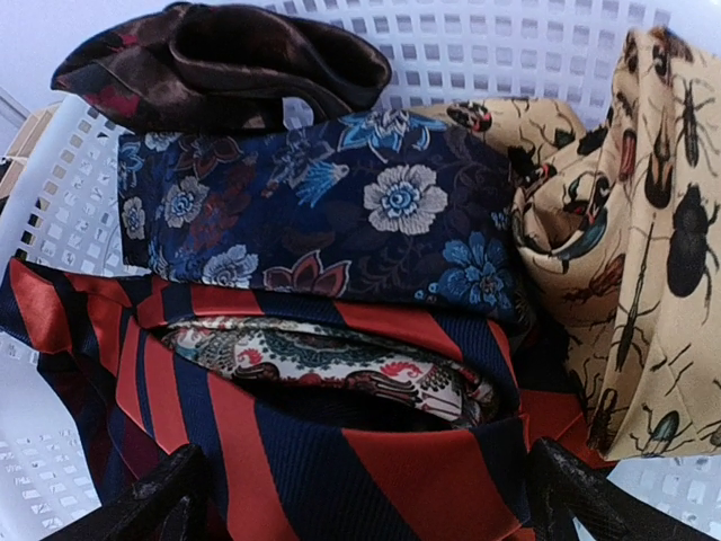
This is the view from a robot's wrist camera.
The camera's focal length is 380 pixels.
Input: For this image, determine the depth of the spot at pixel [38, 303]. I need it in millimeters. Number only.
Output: 147
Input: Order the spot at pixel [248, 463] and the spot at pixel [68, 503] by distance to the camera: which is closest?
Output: spot at pixel [248, 463]
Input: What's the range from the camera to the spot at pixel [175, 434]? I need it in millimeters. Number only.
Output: 101
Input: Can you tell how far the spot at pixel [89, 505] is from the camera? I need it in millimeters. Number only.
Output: 180
